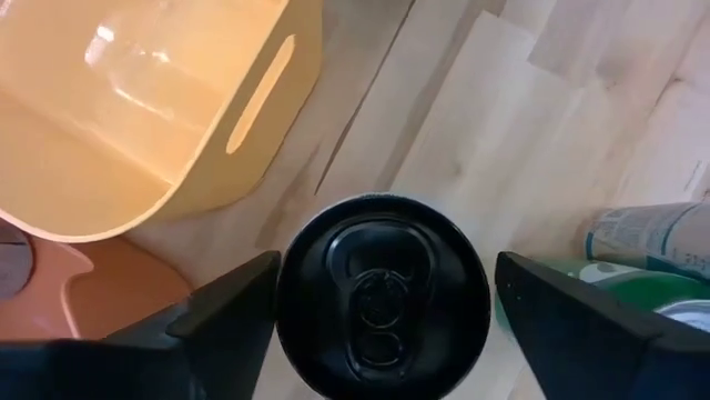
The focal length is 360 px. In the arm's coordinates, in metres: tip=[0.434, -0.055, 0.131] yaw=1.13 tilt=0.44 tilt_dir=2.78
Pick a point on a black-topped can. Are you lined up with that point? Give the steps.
Black-topped can: pixel (382, 295)
Where the gripper would land: (391, 266)
Error right in the picture ≈ -0.003 m
Error up in the picture ≈ -0.005 m
Picture right, in the arm's axes = (cos(yaw), sin(yaw)) = (cos(1.13), sin(1.13)) = (0.427, 0.904)
Picture up, in the arm's axes = (-sin(yaw), cos(yaw)) = (-0.904, 0.427)
Move = error right × picture right + error up × picture up = -0.003 × (0.427, 0.904) + (-0.005) × (-0.904, 0.427) = (0.003, -0.005) m
Target = tip + move = (0.434, -0.055) + (0.003, -0.005) = (0.437, -0.060) m
Length of the move = √(0.003² + (-0.005)²) = 0.006 m
Lined up (within 0.02 m)? 0.006 < 0.02, so yes
